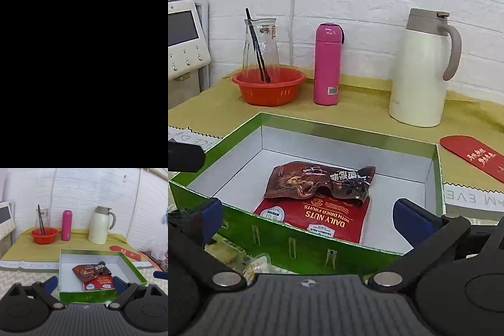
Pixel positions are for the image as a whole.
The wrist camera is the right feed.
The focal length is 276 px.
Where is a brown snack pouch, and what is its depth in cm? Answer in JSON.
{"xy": [318, 181], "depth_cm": 35.1}
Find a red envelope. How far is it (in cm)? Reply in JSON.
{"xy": [492, 165], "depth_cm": 43.1}
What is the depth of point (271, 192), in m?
0.338
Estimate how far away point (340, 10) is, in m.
0.663
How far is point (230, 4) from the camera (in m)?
0.752
